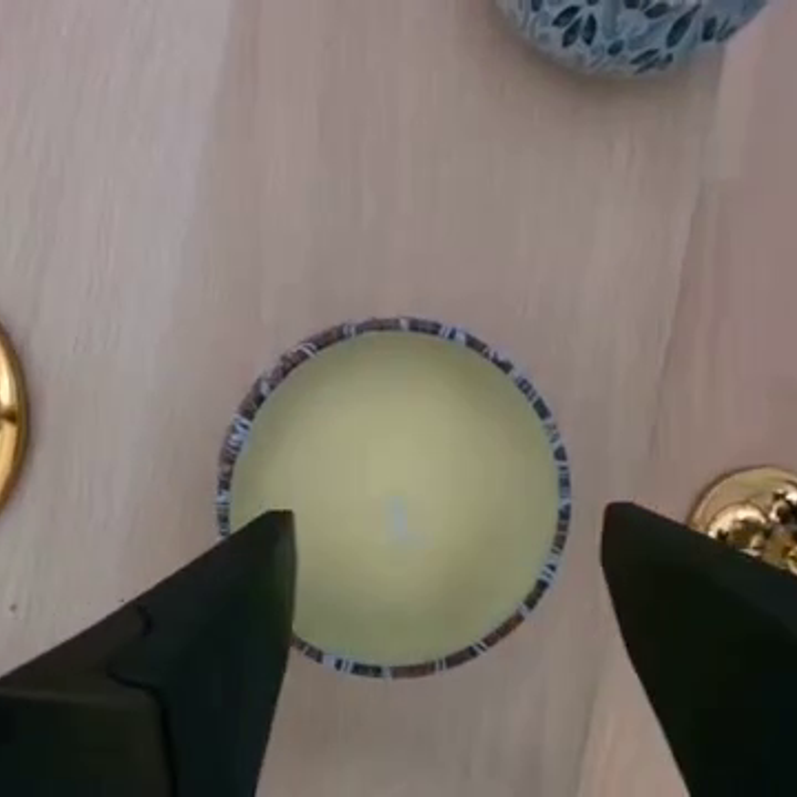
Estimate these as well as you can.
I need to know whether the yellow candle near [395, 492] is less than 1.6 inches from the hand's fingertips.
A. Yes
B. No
A.
